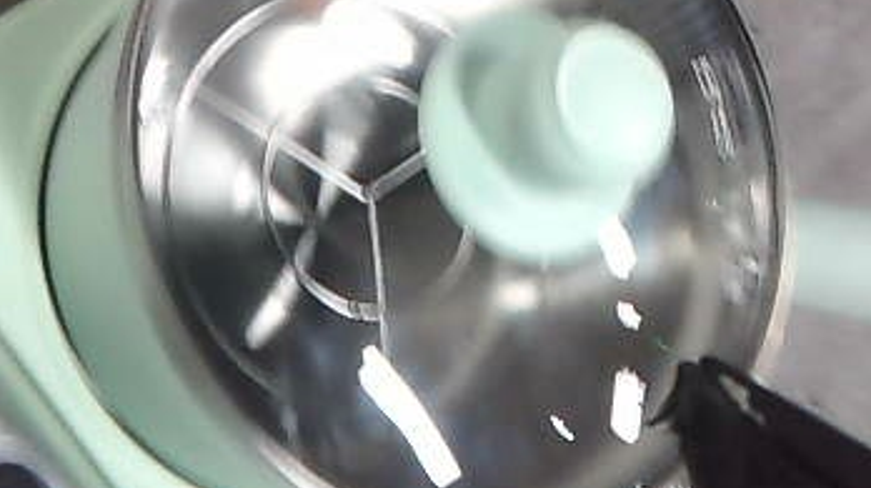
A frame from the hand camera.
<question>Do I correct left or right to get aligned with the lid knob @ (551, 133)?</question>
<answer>right</answer>
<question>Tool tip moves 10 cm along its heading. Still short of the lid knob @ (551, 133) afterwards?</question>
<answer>no</answer>
